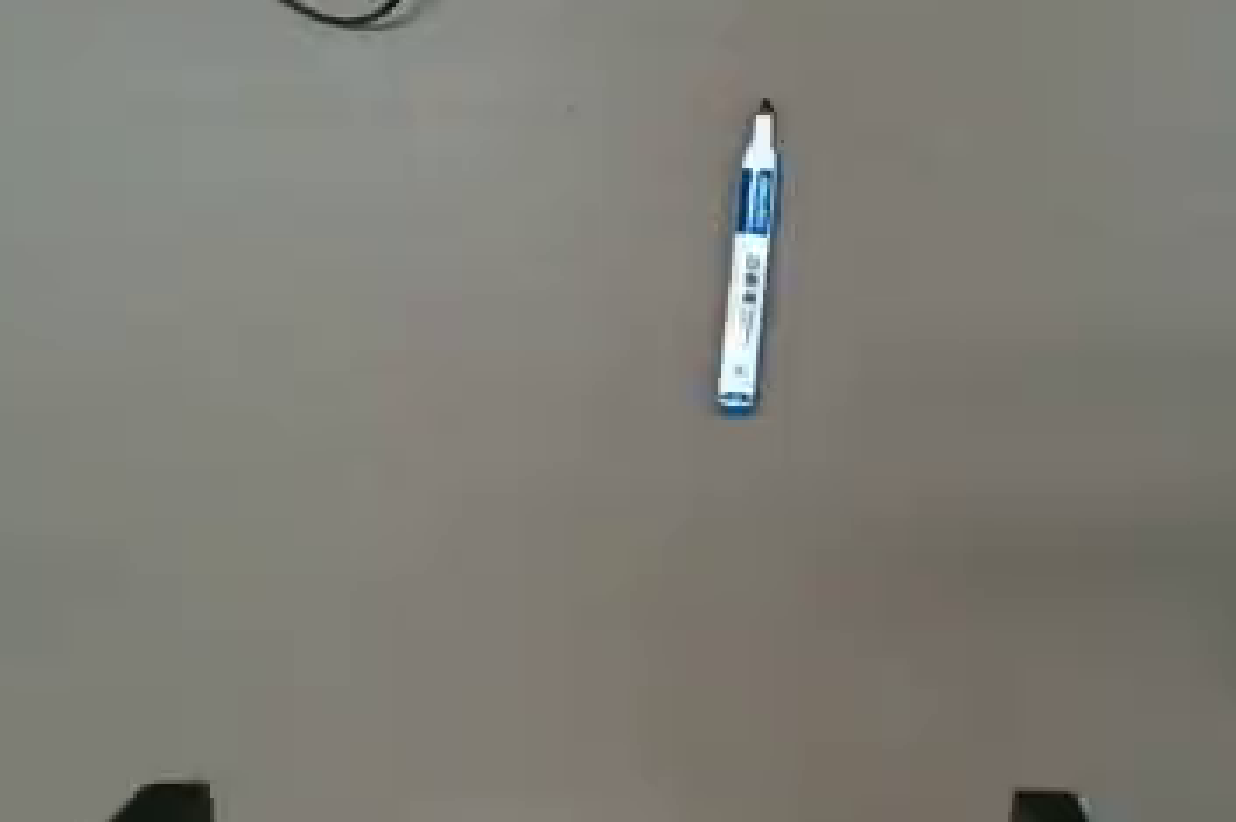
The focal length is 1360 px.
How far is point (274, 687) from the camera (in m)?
0.627
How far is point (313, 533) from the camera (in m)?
0.620
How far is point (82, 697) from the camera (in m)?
0.632
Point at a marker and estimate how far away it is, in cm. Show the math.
Position in the image: (761, 166)
Edges: (735, 410), (766, 103)
Size in pixels = √((766 - 735)² + (410 - 103)²) = 309 px
Actual size ≈ 13.3 cm
Distance from the camera = focal length × actual size / size in pixels = 1360 × 13.3 / 309 = 58.5 cm
